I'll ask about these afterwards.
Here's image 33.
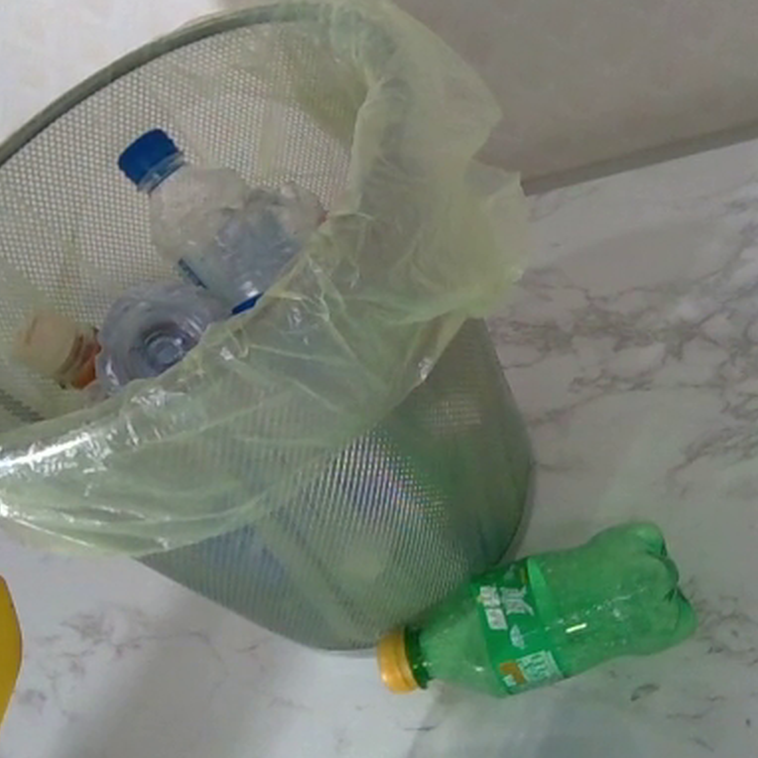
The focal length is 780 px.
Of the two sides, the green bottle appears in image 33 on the right.
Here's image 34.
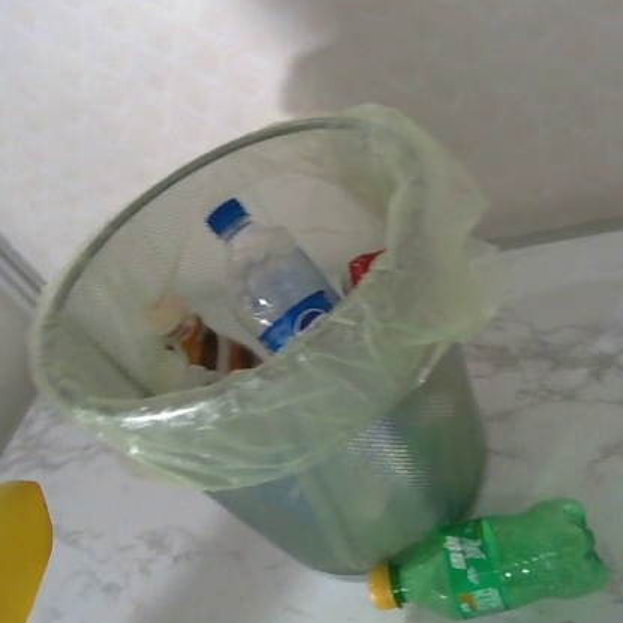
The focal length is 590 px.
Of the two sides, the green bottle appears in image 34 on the right.
